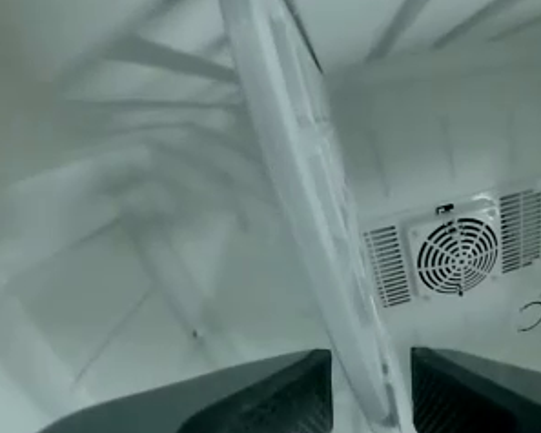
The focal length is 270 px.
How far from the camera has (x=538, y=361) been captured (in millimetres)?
197

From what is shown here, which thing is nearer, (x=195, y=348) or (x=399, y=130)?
(x=399, y=130)

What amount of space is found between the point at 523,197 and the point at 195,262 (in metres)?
0.305

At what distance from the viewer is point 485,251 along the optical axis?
200mm

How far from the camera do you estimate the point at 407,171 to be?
198 millimetres

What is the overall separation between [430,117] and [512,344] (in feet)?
0.970

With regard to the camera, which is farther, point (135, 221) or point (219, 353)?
point (219, 353)

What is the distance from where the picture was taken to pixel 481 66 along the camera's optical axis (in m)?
0.152

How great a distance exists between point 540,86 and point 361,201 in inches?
7.35

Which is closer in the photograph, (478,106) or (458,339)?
(478,106)

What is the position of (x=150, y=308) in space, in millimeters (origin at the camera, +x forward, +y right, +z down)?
(229, -102, 73)

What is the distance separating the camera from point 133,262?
226mm

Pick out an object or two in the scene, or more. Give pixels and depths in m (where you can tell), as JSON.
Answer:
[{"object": "round fan grille", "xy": [456, 251], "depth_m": 0.207}, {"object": "white shelf", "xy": [292, 146]}]

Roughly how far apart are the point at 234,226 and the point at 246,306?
82 mm

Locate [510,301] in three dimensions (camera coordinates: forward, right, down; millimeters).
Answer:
(210, 250, 95)

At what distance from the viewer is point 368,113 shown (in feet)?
0.632

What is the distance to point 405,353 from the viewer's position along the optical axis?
262 mm

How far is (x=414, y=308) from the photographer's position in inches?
9.44
